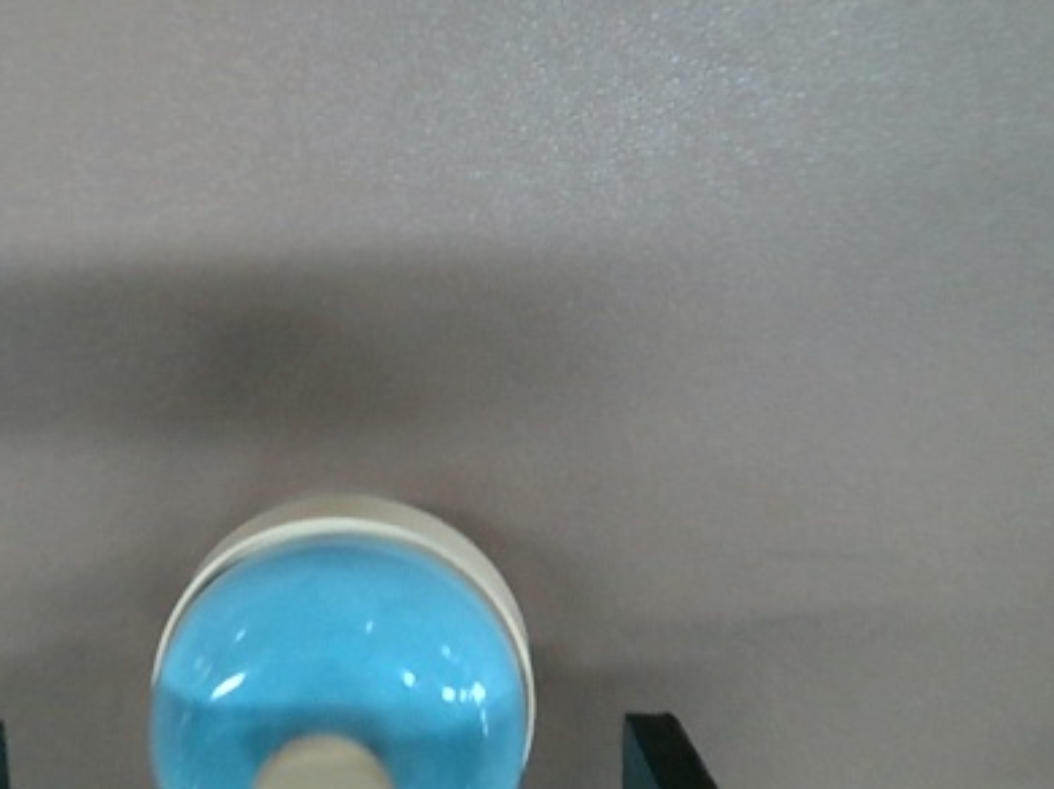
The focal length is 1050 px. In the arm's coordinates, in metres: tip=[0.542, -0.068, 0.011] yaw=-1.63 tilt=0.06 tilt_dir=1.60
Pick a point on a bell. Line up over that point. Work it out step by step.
Bell: at (343, 741)
Going straight down, the gripper lands at: (314, 736)
Offset right in the image ~ 0.007 m
Offset up in the image ~ 0.011 m
Image right, in the arm's axes = (cos(yaw), sin(yaw)) = (cos(-1.63), sin(-1.63)) = (-0.059, -0.998)
Image up, in the arm's axes = (-sin(yaw), cos(yaw)) = (0.998, -0.059)
Move = offset right * image right + offset up * image up = 0.007 * (-0.059, -0.998) + 0.011 * (0.998, -0.059) = (0.011, -0.008) m
New position = tip + move = (0.542, -0.068) + (0.011, -0.008) = (0.553, -0.076) m
Length of the move = sqrt(0.011**2 + (-0.008)**2) = 0.014 m
Already lined up (within 0.02 m)? 0.014 < 0.02, so yes
